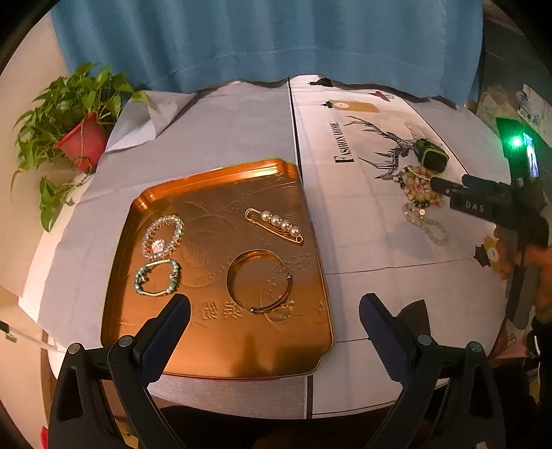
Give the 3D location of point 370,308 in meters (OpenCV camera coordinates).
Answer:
(0.048, 0.037, 0.095)

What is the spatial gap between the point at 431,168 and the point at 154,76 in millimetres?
683

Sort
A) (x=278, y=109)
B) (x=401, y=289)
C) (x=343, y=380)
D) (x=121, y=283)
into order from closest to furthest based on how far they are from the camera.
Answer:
(x=343, y=380)
(x=401, y=289)
(x=121, y=283)
(x=278, y=109)

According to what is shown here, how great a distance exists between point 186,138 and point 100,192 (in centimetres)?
22.4

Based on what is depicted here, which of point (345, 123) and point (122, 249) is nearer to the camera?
point (122, 249)

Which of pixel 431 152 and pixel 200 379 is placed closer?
pixel 200 379

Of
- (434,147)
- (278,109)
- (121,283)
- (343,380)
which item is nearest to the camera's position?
(343,380)

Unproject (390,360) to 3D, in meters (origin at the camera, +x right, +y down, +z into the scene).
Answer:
(0.049, 0.053, 0.068)

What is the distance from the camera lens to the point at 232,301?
0.20 metres

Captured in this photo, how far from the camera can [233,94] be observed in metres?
0.49

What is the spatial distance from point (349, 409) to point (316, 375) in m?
0.05

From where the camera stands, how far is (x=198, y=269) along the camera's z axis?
0.718 feet

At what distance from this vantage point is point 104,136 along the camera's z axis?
0.38m

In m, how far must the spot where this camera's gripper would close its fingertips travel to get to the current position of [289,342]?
0.07

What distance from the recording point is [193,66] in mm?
404

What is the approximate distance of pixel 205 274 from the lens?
0.708ft

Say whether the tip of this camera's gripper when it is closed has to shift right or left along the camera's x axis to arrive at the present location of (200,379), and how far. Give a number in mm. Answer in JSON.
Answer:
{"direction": "left", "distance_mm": 68}

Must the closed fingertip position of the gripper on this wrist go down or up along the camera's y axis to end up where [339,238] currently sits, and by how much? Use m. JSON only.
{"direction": "up", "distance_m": 0.031}

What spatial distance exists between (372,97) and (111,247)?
64.4 cm

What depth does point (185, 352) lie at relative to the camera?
17.1cm

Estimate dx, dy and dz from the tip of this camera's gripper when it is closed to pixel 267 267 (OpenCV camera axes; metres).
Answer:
(-0.006, -0.001, 0.082)

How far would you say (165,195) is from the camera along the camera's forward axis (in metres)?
0.29

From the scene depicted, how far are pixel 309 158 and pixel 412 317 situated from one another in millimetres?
248

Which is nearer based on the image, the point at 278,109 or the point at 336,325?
the point at 336,325

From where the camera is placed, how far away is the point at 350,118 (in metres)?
0.36

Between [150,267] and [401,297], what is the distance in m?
0.28

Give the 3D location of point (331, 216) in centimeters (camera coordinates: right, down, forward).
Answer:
(6.6, -2.1, 23.7)
